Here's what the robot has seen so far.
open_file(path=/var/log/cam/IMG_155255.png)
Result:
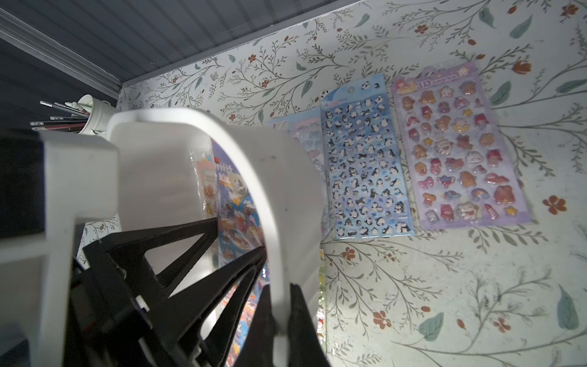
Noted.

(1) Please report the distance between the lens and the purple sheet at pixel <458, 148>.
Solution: around 0.250m
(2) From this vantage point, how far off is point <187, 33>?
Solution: around 0.485m
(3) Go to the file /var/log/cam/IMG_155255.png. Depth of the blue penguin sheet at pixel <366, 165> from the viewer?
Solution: around 0.291m
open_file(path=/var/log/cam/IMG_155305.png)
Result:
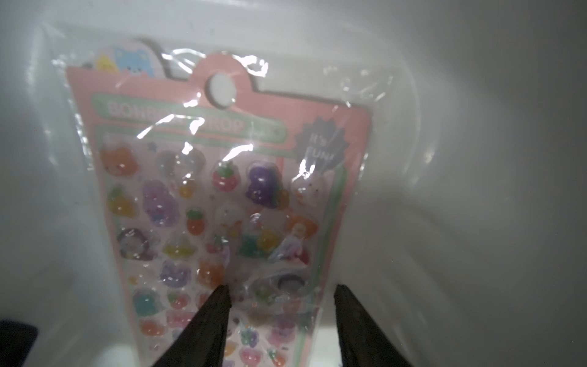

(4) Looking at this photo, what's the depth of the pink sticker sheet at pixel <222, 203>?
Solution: around 0.085m
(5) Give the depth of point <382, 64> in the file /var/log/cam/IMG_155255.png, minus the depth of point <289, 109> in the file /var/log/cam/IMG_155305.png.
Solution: 0.241m
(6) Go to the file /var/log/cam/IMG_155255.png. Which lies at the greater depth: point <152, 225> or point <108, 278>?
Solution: point <152, 225>
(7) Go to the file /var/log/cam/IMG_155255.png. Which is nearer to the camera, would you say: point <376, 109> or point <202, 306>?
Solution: point <202, 306>
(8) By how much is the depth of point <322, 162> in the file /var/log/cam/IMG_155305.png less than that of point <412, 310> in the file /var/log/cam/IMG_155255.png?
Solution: 0.155m
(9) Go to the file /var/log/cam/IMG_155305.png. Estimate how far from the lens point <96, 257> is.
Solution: around 0.098m
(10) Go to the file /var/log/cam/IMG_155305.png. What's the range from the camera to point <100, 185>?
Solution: around 0.078m
